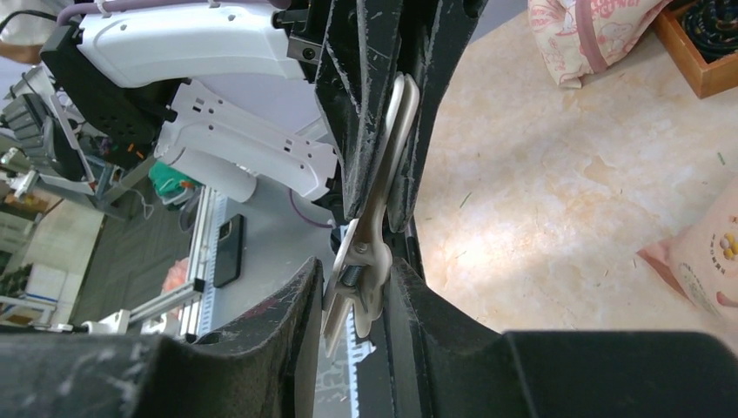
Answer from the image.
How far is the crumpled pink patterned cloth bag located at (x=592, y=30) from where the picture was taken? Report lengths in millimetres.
approximately 420mm
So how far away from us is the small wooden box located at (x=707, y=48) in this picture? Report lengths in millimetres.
approximately 380mm
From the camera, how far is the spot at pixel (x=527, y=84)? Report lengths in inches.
approximately 21.4in
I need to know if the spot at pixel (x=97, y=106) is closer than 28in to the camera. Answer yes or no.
yes
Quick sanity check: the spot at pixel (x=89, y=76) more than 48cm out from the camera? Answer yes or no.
no
